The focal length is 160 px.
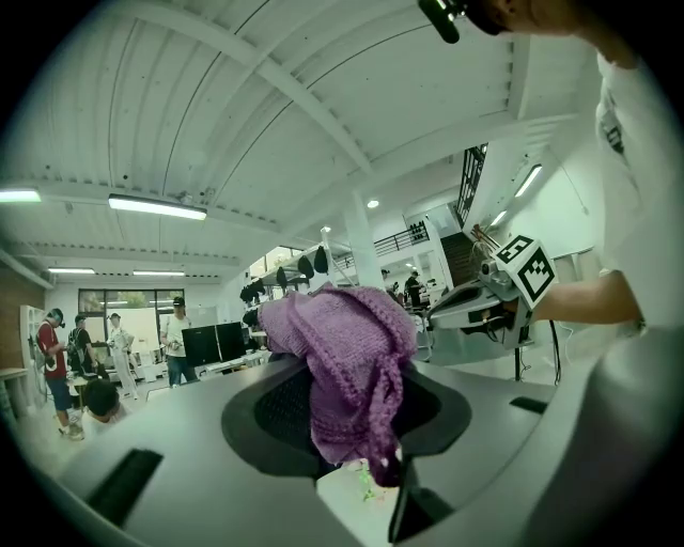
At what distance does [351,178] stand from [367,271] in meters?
1.32

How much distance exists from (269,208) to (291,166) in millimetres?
931

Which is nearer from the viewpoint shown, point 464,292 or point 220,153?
point 464,292

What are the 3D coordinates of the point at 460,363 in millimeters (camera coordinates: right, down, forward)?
(1267, 976, 1423)

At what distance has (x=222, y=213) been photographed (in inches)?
78.83

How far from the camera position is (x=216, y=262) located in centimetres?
339.9

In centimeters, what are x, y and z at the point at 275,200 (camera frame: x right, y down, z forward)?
(-106.8, -115.6, 224.6)

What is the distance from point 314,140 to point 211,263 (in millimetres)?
3666

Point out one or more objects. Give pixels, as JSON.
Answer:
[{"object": "cloth", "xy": [347, 363]}]

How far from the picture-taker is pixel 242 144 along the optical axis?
3.994ft

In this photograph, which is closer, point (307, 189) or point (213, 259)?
point (307, 189)

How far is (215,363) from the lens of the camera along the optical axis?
5.053 feet

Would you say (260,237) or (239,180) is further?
(260,237)

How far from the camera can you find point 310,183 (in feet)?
6.83

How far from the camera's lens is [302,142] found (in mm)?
1425

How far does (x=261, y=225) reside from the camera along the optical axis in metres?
2.54

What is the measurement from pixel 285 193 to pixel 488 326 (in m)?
2.60

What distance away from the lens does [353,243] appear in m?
2.02
